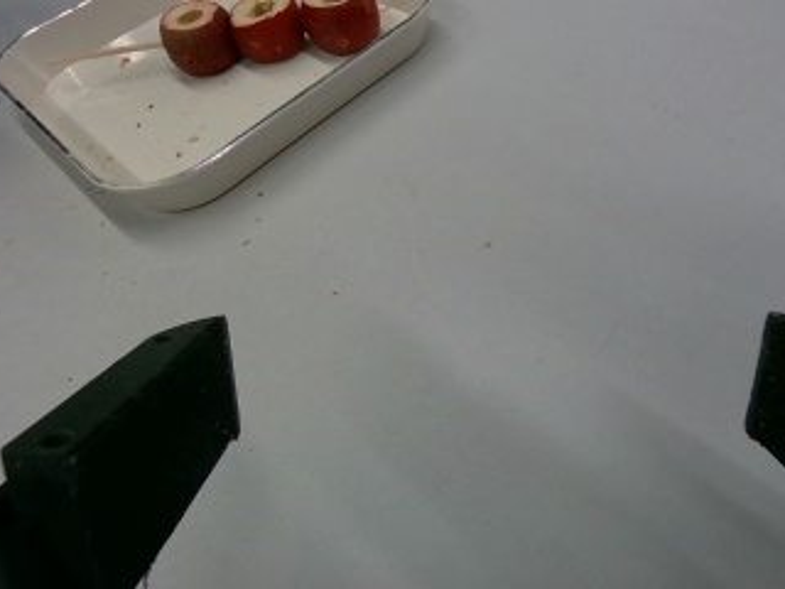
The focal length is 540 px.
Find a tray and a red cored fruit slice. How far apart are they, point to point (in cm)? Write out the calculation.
Tray: at (158, 136), depth ≈ 20.4 cm
Red cored fruit slice: at (349, 30), depth ≈ 20.7 cm
Offset in the image plane ≈ 8.4 cm
Depth offset = 20.7 − 20.4 = 0.3 cm
Straight-line distance = √(offset in the image plane² + depth offset²) = √(8.4² + 0.3²) = 8.4 cm
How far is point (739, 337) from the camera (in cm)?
13.0
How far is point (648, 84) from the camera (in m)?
0.186
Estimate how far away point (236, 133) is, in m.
0.198
